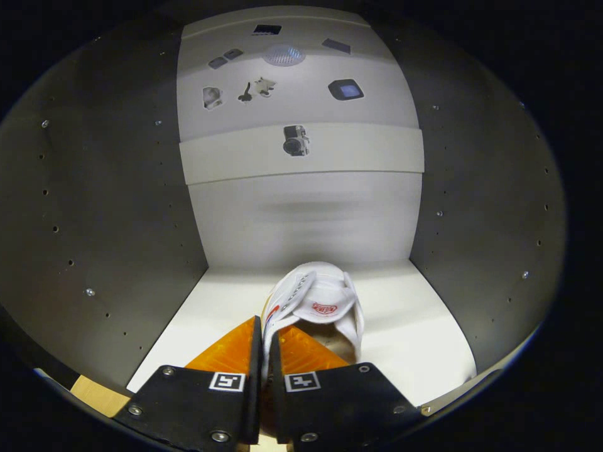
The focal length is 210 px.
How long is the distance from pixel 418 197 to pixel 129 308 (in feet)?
1.256

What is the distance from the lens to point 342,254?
29.6 cm

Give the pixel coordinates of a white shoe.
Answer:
(320, 307)

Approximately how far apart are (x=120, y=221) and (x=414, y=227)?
1.206ft

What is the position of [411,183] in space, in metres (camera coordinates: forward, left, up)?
(0.255, -0.157, 0.068)

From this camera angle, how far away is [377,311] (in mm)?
209

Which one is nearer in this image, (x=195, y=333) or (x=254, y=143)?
(x=195, y=333)

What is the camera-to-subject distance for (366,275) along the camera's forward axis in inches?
11.03

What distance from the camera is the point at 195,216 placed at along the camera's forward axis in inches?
10.71

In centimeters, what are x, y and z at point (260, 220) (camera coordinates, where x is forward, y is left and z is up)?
(27.6, 5.6, 1.0)

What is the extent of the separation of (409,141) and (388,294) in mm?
233

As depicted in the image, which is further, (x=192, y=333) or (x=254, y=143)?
(x=254, y=143)

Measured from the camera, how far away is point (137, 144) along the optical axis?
0.152 metres

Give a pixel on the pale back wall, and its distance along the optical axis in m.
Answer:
(301,213), 0.273 m

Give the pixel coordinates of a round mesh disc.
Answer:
(284, 54)

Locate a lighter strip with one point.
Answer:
[363, 150]

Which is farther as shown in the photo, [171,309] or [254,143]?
[254,143]

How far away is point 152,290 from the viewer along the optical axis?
0.169 m

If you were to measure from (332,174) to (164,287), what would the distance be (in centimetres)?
26.1

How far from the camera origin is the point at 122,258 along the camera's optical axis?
5.26 inches

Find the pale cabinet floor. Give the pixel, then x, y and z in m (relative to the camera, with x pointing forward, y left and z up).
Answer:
(414, 339), at (0.159, -0.124, -0.130)

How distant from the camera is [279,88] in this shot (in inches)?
8.35
